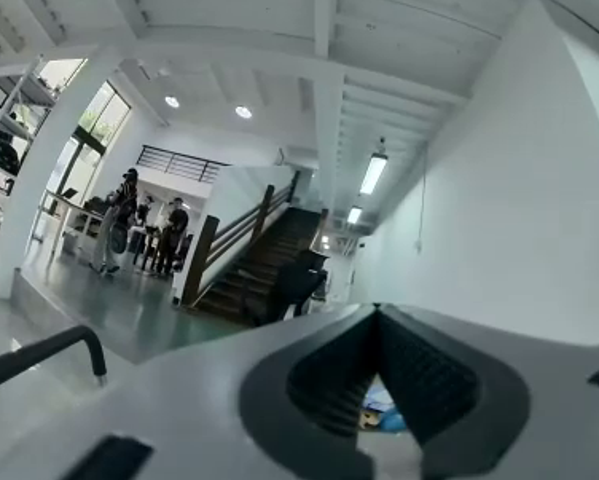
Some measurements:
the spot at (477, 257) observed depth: 1.12 m
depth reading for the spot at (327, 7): 1.07 m
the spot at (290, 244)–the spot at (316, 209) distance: 0.91 m
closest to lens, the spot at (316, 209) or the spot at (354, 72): The spot at (354, 72)
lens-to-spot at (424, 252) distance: 1.98 m
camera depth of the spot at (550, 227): 0.59 m
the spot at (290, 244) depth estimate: 4.50 m
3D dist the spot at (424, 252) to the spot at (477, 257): 0.86 m
